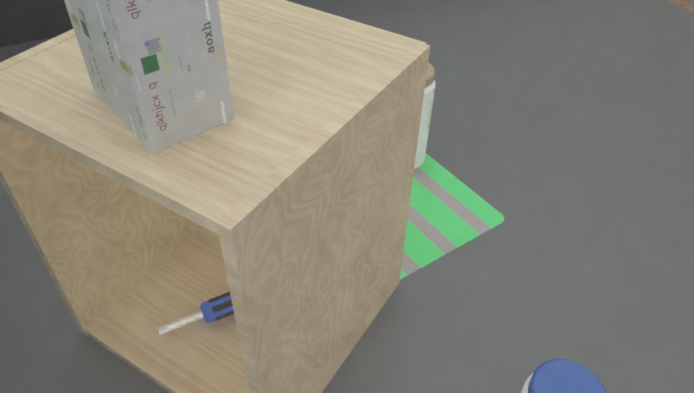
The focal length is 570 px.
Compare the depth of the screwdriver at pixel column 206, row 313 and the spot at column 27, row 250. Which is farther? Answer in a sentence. Of the screwdriver at pixel column 206, row 313 and the spot at column 27, row 250, the one with the larger depth is the spot at column 27, row 250.
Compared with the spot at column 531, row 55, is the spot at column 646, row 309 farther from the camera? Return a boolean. False
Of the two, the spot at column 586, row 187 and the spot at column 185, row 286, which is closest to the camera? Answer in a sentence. The nearer to the camera, of the spot at column 586, row 187 and the spot at column 185, row 286, is the spot at column 185, row 286.
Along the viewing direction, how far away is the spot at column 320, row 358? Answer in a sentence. From the lens, the spot at column 320, row 358 is about 51.5 cm away.
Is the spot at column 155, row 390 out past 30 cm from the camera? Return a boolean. True
